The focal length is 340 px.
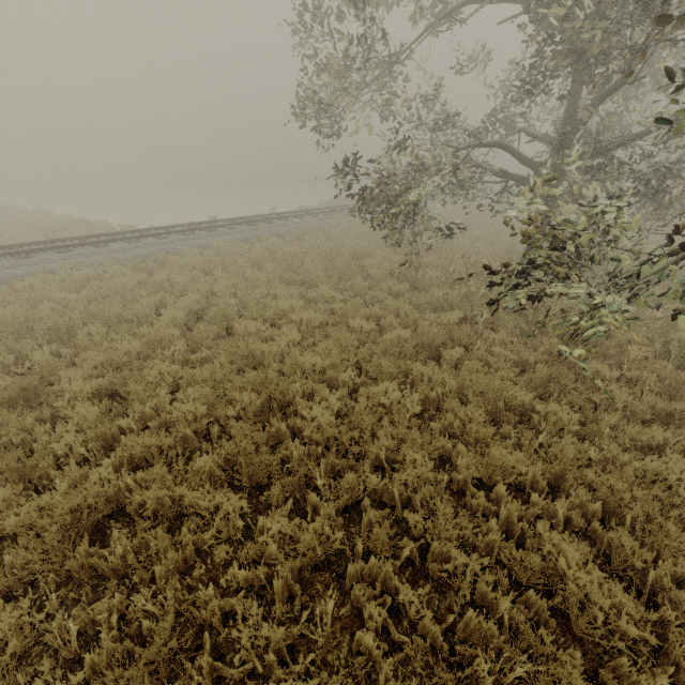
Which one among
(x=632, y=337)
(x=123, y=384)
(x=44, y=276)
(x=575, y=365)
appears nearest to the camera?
(x=123, y=384)

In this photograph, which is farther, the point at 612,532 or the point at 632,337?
the point at 632,337

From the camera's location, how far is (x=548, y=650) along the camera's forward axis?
2.69 meters

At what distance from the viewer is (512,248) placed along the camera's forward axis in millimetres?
14633

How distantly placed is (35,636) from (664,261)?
808cm

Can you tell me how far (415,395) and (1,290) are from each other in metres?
11.9

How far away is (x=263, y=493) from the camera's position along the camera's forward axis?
4.07 metres

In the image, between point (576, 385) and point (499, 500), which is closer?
point (499, 500)

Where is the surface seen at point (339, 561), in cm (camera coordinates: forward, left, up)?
(364, 3, -232)

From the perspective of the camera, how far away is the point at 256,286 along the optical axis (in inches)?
414

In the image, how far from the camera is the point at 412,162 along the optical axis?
9.11m

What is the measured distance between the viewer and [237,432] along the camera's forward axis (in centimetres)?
484

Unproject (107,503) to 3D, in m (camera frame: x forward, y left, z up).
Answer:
(4.11, 2.82, -1.93)

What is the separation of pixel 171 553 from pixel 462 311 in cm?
734

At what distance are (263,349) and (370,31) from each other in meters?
8.91

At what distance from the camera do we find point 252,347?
22.1ft

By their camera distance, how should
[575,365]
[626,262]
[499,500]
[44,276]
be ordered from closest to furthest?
[499,500], [626,262], [575,365], [44,276]

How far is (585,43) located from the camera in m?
5.71

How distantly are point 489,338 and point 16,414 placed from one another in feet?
28.3

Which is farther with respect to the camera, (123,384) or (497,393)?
(123,384)

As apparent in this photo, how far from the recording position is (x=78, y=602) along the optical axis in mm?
3285
